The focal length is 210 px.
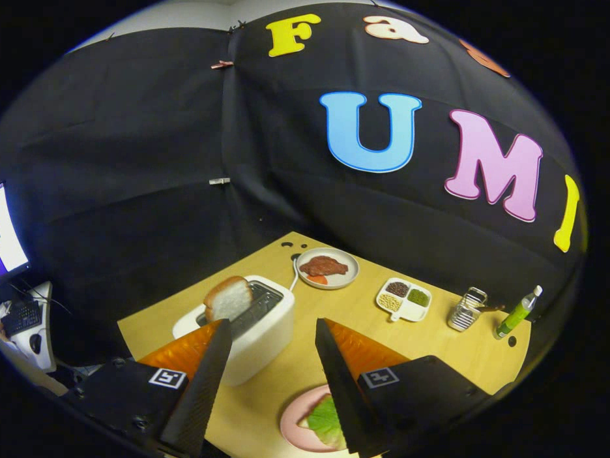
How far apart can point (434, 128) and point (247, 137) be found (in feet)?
2.380

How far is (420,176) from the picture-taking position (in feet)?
1.781

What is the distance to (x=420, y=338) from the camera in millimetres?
391

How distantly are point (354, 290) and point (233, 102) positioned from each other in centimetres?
96.6

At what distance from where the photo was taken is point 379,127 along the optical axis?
543mm

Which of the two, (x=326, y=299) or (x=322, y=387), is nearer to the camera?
(x=322, y=387)

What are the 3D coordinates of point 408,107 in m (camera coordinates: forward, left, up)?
(0.460, -0.309, 0.395)

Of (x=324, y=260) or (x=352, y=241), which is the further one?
(x=352, y=241)

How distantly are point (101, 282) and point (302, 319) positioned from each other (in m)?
0.781

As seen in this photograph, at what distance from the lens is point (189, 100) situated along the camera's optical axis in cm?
63.5

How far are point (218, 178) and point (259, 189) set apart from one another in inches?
7.51

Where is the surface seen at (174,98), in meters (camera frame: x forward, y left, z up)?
(0.579, 0.494, 0.618)

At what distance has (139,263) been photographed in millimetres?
649

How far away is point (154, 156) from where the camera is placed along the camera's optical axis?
24.05 inches

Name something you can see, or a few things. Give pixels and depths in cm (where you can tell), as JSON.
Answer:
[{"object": "keyboard", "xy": [21, 318]}, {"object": "small wire-and-glass holder", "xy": [466, 311]}, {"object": "green bottle", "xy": [517, 313]}, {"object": "wooden table", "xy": [298, 374], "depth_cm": 32.0}, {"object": "pink plate", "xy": [293, 420]}, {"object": "leafy greens", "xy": [326, 421]}]

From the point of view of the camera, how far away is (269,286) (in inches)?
13.55

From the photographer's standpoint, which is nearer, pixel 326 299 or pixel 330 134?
pixel 326 299

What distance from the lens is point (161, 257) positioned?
0.723m
